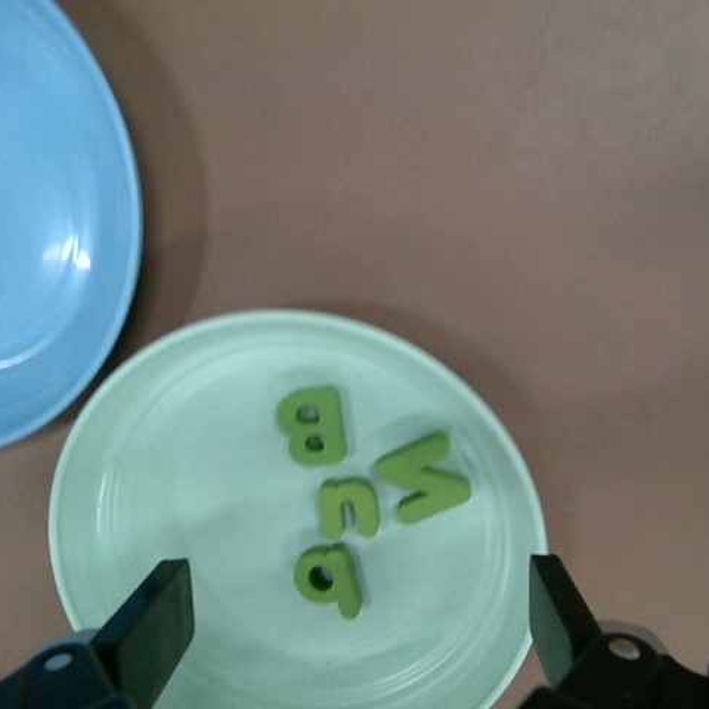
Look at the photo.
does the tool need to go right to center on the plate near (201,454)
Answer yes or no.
No.

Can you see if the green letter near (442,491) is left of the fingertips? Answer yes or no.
No.

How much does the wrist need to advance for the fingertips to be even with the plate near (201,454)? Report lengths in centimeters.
Roughly 8.0 centimeters.

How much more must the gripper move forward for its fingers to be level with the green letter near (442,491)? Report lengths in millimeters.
Roughly 63 millimeters.

